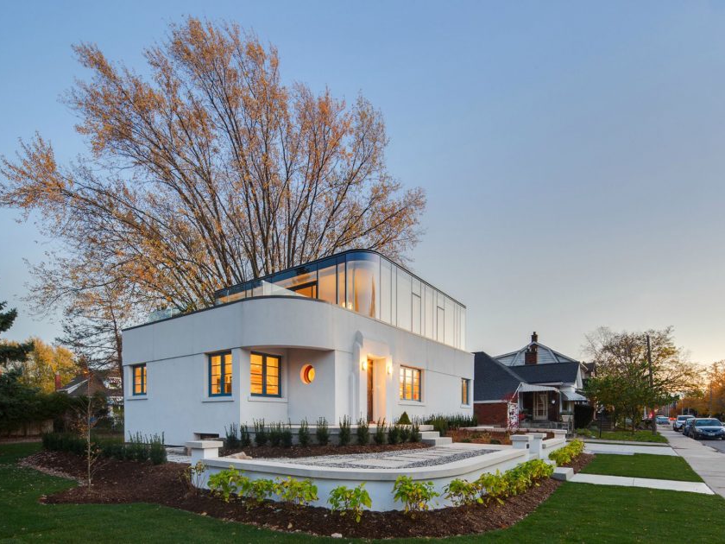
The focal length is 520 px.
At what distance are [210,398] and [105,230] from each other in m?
10.00

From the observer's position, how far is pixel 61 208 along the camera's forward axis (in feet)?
67.4

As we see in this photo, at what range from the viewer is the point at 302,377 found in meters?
15.8

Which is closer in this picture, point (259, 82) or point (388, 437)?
point (388, 437)

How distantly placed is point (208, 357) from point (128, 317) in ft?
26.0

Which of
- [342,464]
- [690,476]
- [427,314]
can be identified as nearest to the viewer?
[342,464]

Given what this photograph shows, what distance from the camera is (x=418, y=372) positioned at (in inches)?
831

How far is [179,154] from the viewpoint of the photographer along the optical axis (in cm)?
2224

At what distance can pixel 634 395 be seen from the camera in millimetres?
30507

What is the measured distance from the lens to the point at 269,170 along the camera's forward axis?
23.7 m

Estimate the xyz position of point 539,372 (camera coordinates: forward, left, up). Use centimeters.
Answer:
(4195, -1426, -812)

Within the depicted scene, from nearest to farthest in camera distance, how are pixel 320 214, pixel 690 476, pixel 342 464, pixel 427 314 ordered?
pixel 342 464, pixel 690 476, pixel 427 314, pixel 320 214

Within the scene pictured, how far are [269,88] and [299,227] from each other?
683cm

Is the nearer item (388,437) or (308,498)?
(308,498)

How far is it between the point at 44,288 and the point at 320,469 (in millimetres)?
18258

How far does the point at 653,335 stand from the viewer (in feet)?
160

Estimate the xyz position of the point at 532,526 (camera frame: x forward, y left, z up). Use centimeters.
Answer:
(750, -246, -367)

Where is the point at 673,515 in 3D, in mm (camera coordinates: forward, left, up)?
(8572, -5132, -4007)

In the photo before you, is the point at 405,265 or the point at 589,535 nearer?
the point at 589,535

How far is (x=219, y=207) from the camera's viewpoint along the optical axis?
956 inches

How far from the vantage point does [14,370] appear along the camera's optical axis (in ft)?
67.7

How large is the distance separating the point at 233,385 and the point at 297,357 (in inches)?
87.5

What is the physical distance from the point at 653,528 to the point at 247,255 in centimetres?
2056
